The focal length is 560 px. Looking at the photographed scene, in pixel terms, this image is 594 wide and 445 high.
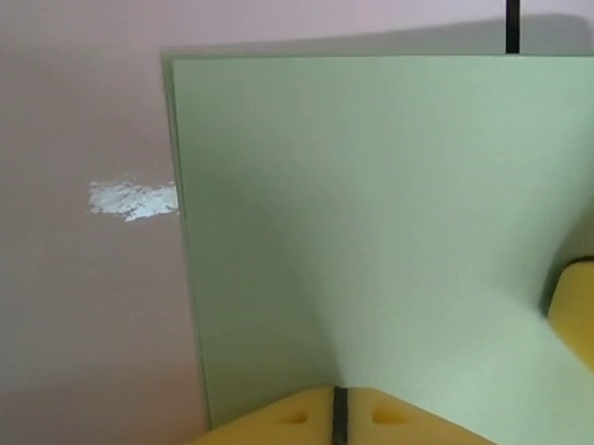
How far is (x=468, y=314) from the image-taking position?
0.109 meters

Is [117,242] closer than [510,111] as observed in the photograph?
Yes

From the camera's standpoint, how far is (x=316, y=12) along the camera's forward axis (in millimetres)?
85

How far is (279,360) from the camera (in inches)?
3.53

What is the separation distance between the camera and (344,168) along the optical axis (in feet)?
0.298

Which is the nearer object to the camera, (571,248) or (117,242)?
(117,242)

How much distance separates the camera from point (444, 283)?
0.343ft

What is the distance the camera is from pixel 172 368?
8.1 centimetres

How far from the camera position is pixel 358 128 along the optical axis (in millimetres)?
91

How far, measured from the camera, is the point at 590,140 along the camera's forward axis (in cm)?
12.0

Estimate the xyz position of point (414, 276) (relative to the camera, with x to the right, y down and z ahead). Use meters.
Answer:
(0.021, 0.010, 0.101)

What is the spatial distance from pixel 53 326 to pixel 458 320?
7.1 centimetres

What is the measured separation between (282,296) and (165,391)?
2.2 cm

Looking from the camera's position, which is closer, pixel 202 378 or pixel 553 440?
pixel 202 378

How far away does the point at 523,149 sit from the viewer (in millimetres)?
110

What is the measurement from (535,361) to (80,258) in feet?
0.317

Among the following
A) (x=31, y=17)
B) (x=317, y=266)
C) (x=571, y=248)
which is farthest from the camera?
(x=571, y=248)

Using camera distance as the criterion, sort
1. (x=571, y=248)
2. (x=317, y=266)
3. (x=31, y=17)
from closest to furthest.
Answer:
(x=31, y=17)
(x=317, y=266)
(x=571, y=248)

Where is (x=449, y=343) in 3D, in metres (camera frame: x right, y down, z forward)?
(0.029, 0.023, 0.107)

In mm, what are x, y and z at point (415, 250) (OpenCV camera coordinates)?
(21, 5, 100)

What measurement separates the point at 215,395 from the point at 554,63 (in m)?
0.092

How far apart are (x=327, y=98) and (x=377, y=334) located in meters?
0.042

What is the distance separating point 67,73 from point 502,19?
0.255 ft
